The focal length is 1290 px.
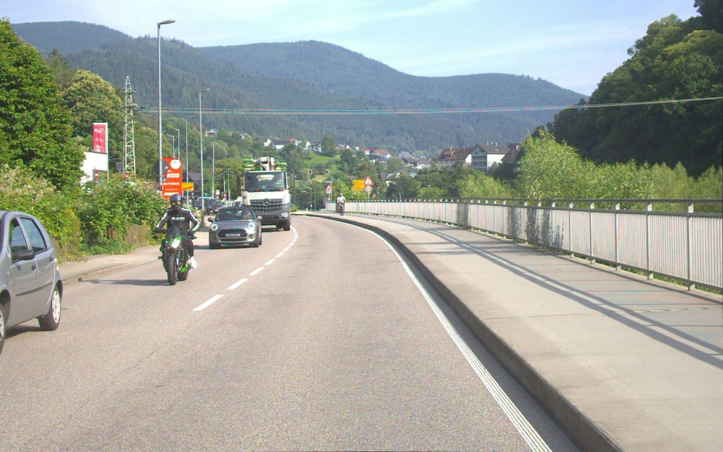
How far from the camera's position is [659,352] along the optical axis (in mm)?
10897

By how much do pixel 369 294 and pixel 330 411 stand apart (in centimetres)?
1107

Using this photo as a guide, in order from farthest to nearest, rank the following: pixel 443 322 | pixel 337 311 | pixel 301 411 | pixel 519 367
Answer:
pixel 337 311 > pixel 443 322 > pixel 519 367 > pixel 301 411

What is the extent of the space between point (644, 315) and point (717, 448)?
7115 mm

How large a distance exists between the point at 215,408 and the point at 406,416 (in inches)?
56.5

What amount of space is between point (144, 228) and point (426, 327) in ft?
85.0

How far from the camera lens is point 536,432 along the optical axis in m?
8.46

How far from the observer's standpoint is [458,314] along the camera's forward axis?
1698cm

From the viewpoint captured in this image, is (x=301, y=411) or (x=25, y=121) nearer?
(x=301, y=411)

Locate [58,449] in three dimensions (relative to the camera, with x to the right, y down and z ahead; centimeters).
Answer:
(-185, 140, 794)

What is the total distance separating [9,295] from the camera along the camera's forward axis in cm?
1331

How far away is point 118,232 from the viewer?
38.8 m

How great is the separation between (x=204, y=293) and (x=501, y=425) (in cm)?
1287

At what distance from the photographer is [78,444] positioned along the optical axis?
8139 millimetres

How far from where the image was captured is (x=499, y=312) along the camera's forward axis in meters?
14.7

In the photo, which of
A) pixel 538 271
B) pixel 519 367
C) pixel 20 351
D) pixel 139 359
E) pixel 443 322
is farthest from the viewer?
pixel 538 271

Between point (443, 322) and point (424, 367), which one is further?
point (443, 322)

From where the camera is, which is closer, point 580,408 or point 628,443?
point 628,443

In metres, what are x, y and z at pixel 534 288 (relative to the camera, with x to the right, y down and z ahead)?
(2.52, 0.95, 18.49)

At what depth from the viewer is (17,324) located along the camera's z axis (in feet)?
44.3

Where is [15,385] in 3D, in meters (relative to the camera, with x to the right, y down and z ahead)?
(-2.88, 1.36, 10.80)

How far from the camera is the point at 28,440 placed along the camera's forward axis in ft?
27.1

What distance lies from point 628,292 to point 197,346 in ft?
20.0
